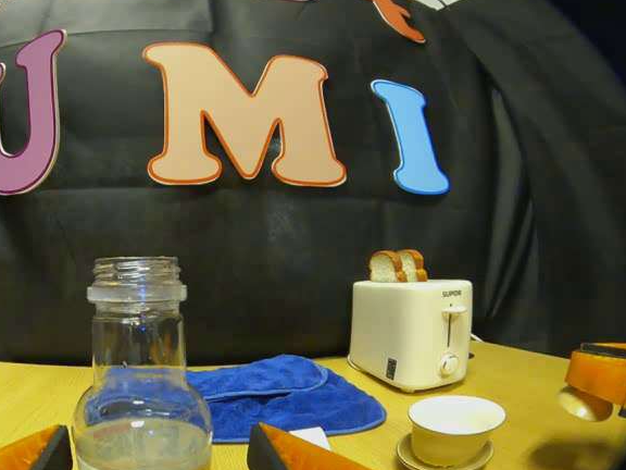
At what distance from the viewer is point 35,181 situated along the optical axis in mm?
369

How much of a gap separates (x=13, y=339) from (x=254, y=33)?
0.798 meters

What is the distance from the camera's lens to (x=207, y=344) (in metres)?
0.517

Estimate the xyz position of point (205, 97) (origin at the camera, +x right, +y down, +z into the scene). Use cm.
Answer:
(-15.1, -26.0, 51.6)

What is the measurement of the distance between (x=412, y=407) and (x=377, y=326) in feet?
0.812

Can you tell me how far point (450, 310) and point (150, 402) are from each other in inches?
16.41

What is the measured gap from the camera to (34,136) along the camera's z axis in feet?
1.164

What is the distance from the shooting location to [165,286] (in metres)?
0.103

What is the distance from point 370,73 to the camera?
70.6 cm

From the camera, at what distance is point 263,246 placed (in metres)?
0.555

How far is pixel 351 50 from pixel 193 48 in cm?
36.4

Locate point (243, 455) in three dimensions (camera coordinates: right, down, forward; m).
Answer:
(-0.041, 0.220, 0.251)

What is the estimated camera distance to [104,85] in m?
0.460

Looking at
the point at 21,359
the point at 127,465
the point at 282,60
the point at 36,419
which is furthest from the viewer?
the point at 282,60

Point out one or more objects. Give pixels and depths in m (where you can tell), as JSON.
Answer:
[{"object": "white toaster", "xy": [411, 333], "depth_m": 0.435}, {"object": "white teacup", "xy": [454, 429]}, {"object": "folded blue cloth", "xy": [288, 395], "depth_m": 0.372}]

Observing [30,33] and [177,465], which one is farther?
[30,33]

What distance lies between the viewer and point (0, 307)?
37.3 cm

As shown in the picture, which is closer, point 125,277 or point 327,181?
point 125,277
